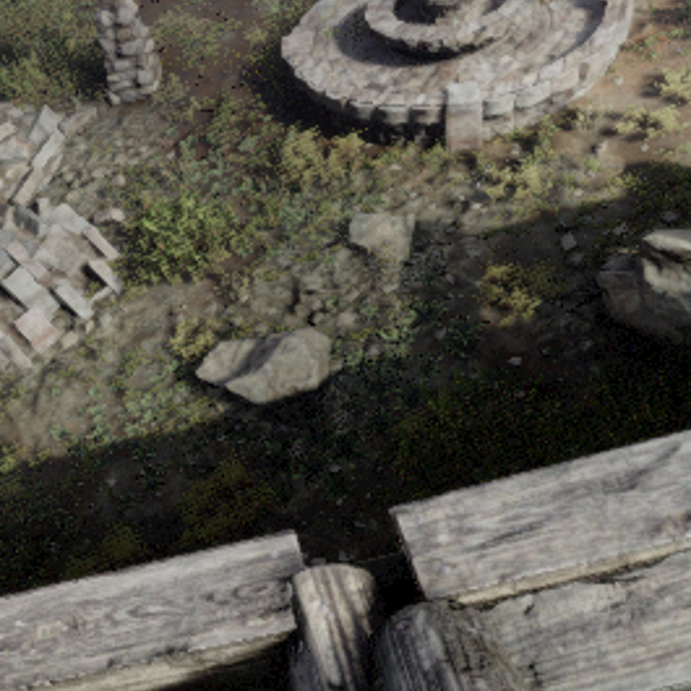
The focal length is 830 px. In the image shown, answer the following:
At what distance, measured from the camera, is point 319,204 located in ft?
32.6

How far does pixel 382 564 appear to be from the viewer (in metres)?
3.36

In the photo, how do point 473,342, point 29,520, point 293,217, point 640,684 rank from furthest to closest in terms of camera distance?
point 293,217, point 473,342, point 29,520, point 640,684

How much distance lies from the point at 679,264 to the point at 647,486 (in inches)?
193

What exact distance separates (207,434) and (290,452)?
2.86ft

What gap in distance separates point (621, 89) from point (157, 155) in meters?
5.64

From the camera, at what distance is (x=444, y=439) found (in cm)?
700

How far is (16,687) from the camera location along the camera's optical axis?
2.69 meters

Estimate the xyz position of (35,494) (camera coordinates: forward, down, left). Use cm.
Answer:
(769, 147, 306)

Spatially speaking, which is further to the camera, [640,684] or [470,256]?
[470,256]

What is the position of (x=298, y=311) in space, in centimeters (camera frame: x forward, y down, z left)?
(902, -34, 57)

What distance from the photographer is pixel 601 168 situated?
9.78 meters

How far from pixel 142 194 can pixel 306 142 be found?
2185 mm

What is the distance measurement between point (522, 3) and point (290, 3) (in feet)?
13.4

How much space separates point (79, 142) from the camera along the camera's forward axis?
39.2 ft

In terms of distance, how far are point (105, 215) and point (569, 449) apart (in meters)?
6.41

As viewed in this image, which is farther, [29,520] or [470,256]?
[470,256]

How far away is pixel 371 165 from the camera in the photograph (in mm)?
10372

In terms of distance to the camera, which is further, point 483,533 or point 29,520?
point 29,520

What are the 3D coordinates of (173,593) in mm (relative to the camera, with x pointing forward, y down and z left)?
(2915, 903, 631)

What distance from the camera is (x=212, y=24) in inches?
535

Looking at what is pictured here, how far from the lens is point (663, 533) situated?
2991 millimetres

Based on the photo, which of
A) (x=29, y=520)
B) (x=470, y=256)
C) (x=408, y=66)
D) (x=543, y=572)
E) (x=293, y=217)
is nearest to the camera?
(x=543, y=572)
